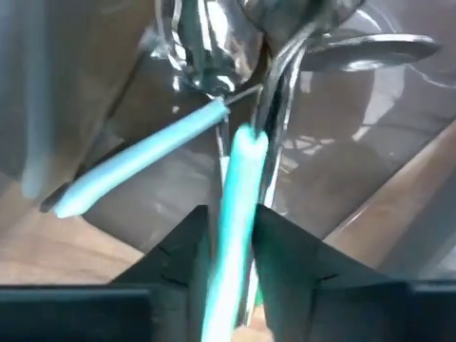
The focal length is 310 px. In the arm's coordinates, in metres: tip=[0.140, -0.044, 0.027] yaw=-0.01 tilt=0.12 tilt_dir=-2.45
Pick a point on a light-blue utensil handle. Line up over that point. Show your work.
Light-blue utensil handle: at (232, 191)
Going straight down, the gripper lands at: (236, 221)
Gap right in the picture ≈ -0.002 m
Gap up in the picture ≈ 0.015 m
Picture right, in the arm's axes = (cos(yaw), sin(yaw)) = (cos(-0.01), sin(-0.01)) = (1.000, -0.010)
Picture up, in the arm's axes = (-sin(yaw), cos(yaw)) = (0.010, 1.000)
Move = gap right × picture right + gap up × picture up = -0.002 × (1.000, -0.010) + 0.015 × (0.010, 1.000) = (-0.002, 0.015) m
Goal = tip + move = (0.140, -0.044) + (-0.002, 0.015) = (0.138, -0.029) m
Distance to move = √((-0.002)² + 0.015²) = 0.015 m
Lined up already (within 0.02 m)? 0.015 < 0.02, so yes
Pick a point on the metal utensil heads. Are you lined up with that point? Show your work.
Metal utensil heads: at (218, 39)
Going straight down, the gripper lands at: (236, 221)
Gap right in the picture ≈ -0.009 m
Gap up in the picture ≈ 0.059 m
Picture right, in the arm's axes = (cos(yaw), sin(yaw)) = (cos(-0.01), sin(-0.01)) = (1.000, -0.010)
Picture up, in the arm's axes = (-sin(yaw), cos(yaw)) = (0.010, 1.000)
Move = gap right × picture right + gap up × picture up = -0.009 × (1.000, -0.010) + 0.059 × (0.010, 1.000) = (-0.008, 0.059) m
Goal = tip + move = (0.140, -0.044) + (-0.008, 0.059) = (0.132, 0.015) m
Distance to move = √((-0.008)² + 0.059²) = 0.060 m
Lined up (within 0.02 m)? 0.060 ≥ 0.02, so no
